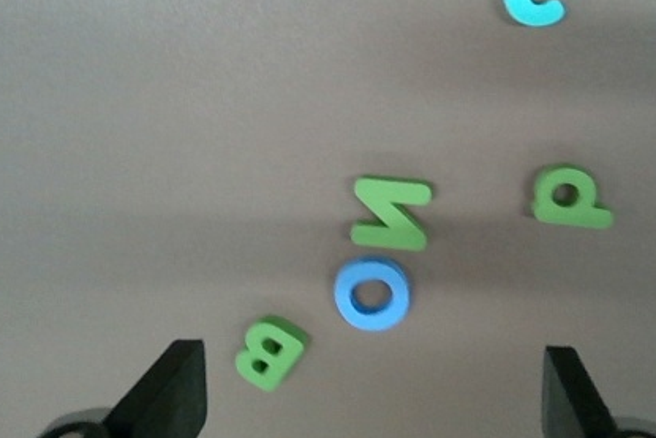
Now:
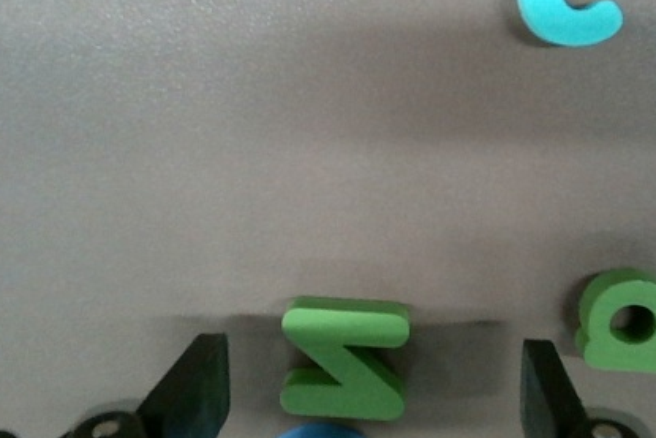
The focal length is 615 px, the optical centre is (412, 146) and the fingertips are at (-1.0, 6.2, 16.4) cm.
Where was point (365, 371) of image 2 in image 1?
[403, 218]
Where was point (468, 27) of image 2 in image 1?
[472, 12]
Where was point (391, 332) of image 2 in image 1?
[419, 195]
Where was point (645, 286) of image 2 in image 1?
[574, 173]
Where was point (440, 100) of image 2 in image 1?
[454, 55]
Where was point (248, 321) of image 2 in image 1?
[331, 187]
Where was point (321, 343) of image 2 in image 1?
[376, 200]
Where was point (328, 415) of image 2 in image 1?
[378, 245]
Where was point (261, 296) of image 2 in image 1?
[338, 171]
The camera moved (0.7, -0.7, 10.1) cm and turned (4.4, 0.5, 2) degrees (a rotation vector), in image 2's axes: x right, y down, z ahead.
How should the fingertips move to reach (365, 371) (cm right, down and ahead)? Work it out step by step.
In image 1: (403, 218)
Lens distortion: small
With the camera's turn undone = (403, 218) rotated by (-4.4, -0.5, -2) degrees = (401, 267)
Parallax in y = 267 − 371 = -104 px
Pixels from centre = 267 − 146 = 121 px
Depth = (focal length × move down − pixels from centre × move ahead) / parallax = (615 × (-0.7) − 121 × 10.1) / (-104) = (-430.5 − 1222.1) / (-104) = -1652.6 / (-104) = 15.9 cm
Right of the camera = (x − centre x) × depth / focal length = (365 − 412) × 15.9 / 615 = -1.2 cm
Down from the camera = (y − centre y) × depth / focal length = (371 − 146) × 15.9 / 615 = 5.8 cm
Offset = (right, down, depth) − fingertips = (-1.2, 5.8, 15.9) − (-1.0, 6.2, 16.4) = (-0.2, -0.4, -0.5) cm
Between the fingers? yes
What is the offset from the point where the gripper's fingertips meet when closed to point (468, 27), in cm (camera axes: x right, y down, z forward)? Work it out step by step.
In image 1: (472, 12)
Lens distortion: small
With the camera's turn undone = (472, 12) rotated by (-4.4, -0.5, -2) degrees = (462, 59)
Parallax in y = 59 − 27 = 32 px
Pixels from centre = 59 − 146 = -87 px
Depth = (focal length × move down − pixels from centre × move ahead) / parallax = (615 × (-0.7) − (-87) × 10.1) / 32 = (-430.5 − (-878.7)) / 32 = 448.2 / 32 = 14.0 cm
Right of the camera = (x − centre x) × depth / focal length = (468 − 412) × 14.0 / 615 = 1.3 cm
Down from the camera = (y − centre y) × depth / focal length = (27 − 146) × 14.0 / 615 = -2.7 cm
Offset = (right, down, depth) − fingertips = (1.3, -2.7, 14.0) − (-1.0, 6.2, 16.4) = (2.3, -8.9, -2.4) cm
Between the fingers? no
